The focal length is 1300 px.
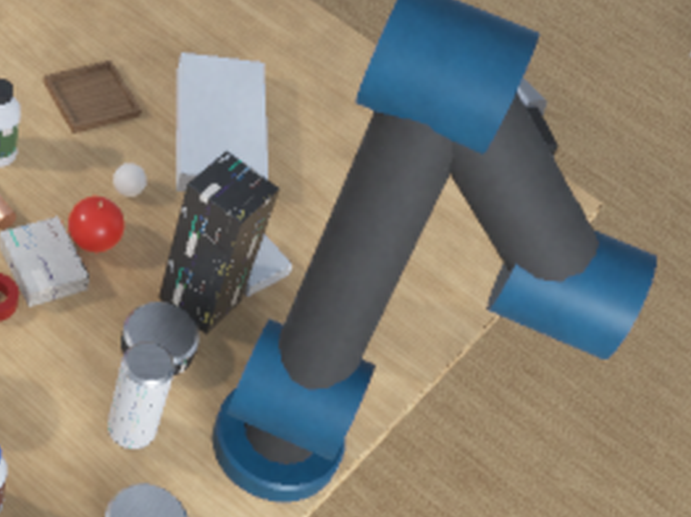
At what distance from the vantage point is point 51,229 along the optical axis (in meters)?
1.48

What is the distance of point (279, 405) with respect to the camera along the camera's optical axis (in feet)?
4.18

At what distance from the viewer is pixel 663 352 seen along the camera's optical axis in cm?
272.8

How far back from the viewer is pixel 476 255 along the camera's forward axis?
166.2 cm

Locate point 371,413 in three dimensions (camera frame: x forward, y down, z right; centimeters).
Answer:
(147.4, 17.4, 3.0)

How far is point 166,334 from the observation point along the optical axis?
1423 millimetres

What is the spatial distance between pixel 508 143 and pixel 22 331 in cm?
59.0

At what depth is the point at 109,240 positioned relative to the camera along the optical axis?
1.48 meters

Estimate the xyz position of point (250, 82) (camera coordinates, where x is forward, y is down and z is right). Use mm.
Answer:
(1698, -225, -122)

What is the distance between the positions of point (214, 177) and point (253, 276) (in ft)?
0.65

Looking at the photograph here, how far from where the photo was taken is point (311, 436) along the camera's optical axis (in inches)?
50.58

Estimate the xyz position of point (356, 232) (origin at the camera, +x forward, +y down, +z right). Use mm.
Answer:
(1182, -23, 9)

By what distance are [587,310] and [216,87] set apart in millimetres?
650

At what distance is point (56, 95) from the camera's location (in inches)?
64.15

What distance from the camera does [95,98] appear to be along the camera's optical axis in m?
1.66
